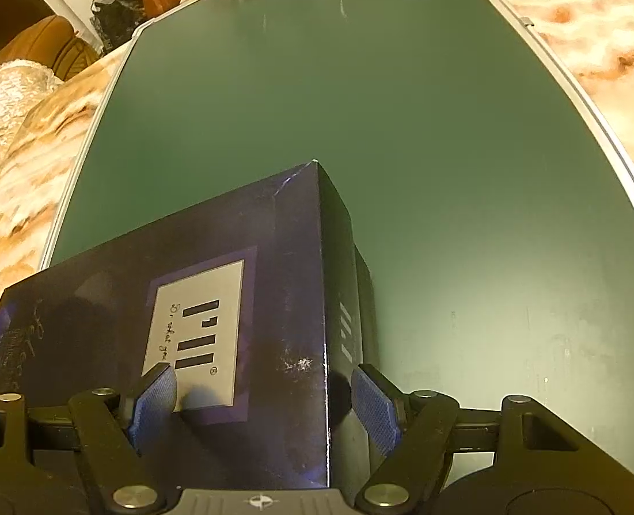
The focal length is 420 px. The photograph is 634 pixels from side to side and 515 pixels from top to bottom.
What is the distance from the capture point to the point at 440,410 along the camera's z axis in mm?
89

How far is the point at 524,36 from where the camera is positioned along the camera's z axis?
1.147 feet

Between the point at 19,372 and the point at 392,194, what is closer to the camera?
the point at 19,372

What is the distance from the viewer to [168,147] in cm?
45.6

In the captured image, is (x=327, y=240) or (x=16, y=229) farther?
(x=16, y=229)

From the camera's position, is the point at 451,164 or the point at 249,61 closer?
the point at 451,164

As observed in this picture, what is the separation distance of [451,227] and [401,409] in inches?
8.14

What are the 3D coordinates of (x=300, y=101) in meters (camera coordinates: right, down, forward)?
(-0.013, -0.156, 0.411)

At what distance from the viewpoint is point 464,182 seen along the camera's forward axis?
29.7 centimetres

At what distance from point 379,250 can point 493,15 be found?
307mm

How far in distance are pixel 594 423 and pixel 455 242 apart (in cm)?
14.7

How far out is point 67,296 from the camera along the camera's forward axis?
205 mm

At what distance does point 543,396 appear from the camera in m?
0.209

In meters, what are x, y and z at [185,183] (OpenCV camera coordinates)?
(-0.129, -0.074, 0.409)

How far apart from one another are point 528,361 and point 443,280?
0.076 metres

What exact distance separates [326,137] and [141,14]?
2070mm

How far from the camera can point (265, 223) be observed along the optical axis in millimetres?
176

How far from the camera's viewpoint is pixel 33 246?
0.500m

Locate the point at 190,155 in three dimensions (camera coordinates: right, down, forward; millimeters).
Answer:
(-132, -109, 431)

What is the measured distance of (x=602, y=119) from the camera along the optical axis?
0.273 metres

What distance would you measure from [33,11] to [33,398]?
274.9 centimetres

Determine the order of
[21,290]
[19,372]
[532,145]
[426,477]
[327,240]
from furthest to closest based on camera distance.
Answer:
[532,145] > [21,290] > [19,372] > [327,240] > [426,477]

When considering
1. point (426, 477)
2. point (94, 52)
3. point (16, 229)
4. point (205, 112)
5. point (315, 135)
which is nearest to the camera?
point (426, 477)
